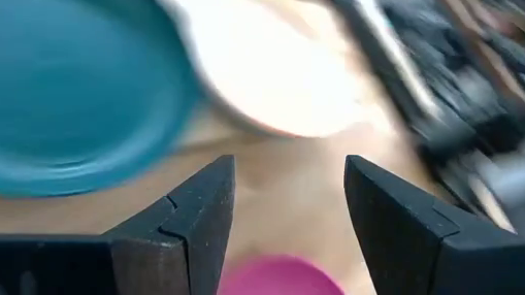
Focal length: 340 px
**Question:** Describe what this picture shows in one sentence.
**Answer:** Two black gripper fingers reach over a light brown surface with a teal plate-like object, a white one, a pink rounded object and some dark items at the right.

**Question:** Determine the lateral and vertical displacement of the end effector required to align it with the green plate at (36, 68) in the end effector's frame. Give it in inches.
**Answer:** Move 6.8 inches left and 0.2 inches up to align with the green plate at (36, 68).

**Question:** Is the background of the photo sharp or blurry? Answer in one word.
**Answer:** Blurry

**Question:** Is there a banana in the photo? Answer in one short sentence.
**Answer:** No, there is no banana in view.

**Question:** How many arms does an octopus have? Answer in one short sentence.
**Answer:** An octopus has eight arms.

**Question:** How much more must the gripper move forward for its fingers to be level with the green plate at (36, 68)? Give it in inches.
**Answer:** Approximately 5.4 inches.

